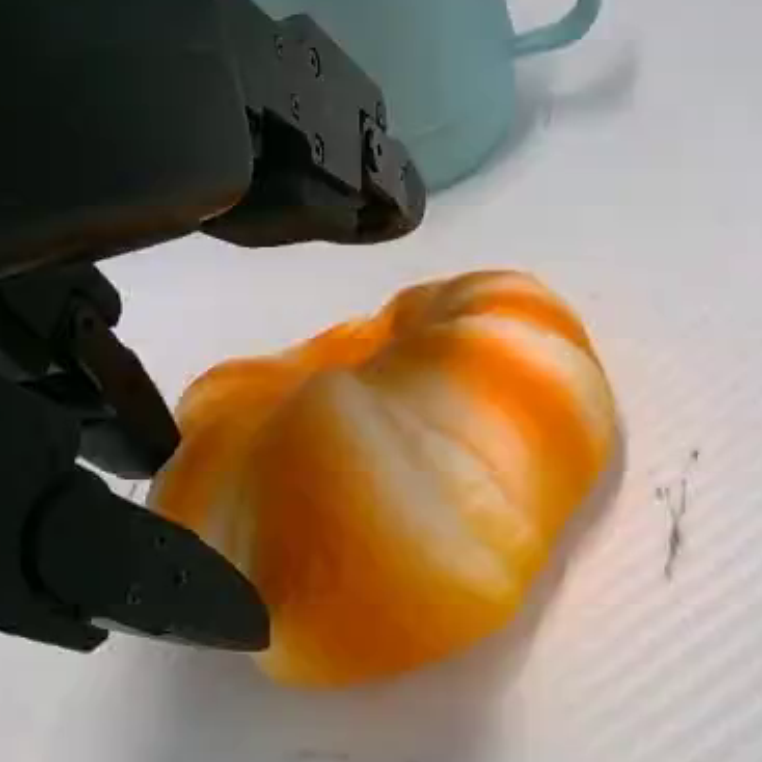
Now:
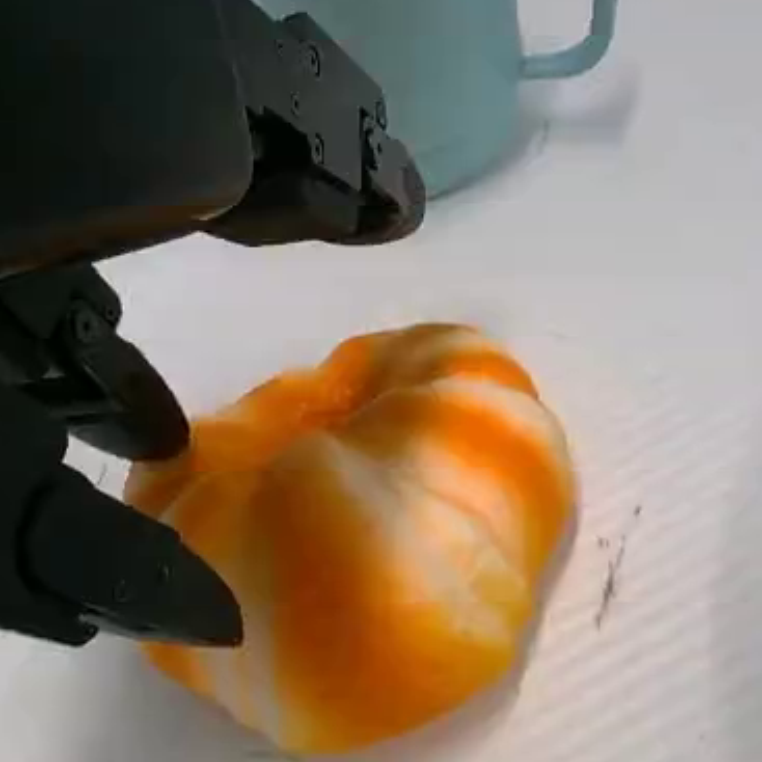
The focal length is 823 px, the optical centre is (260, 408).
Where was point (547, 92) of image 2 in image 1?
[542, 77]
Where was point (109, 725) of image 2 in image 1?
[148, 746]
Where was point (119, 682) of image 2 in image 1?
[156, 700]
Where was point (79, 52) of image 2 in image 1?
on the gripper
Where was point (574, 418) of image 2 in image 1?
[612, 373]
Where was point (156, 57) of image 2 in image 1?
on the gripper
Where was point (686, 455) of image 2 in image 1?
[740, 392]
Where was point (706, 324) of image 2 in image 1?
[741, 263]
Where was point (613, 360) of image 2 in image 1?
[646, 311]
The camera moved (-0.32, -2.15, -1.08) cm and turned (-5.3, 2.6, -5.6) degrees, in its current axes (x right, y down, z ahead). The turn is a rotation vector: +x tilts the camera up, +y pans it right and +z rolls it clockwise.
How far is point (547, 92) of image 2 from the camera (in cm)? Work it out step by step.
Same point in image 1: (542, 77)
Lens distortion: small
Corrected for the turn = (542, 77) rotated by (5.3, -2.6, 5.6) degrees = (547, 20)
Shift in y = 20 - 92 = -72 px
Pixels from centre = 20 - 408 = -388 px
Depth = (focal length * move down - pixels from centre * move ahead) / shift = (823 * (-2.15) - (-388) * (-1.08)) / (-72) = (-1769.45 - 419.04) / (-72) = -2188.49 / (-72) = 30.4 cm
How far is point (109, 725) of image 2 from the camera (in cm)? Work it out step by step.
Same point in image 1: (148, 746)
Lens distortion: small
Corrected for the turn = (148, 746) rotated by (5.3, -2.6, 5.6) degrees = (86, 649)
Shift in y = 649 - 725 = -76 px
Pixels from centre = 649 - 408 = 241 px
Depth = (focal length * move down - pixels from centre * move ahead) / shift = (823 * (-2.15) - 241 * (-1.08)) / (-76) = (-1769.45 - (-260.28)) / (-76) = -1509.17 / (-76) = 19.9 cm
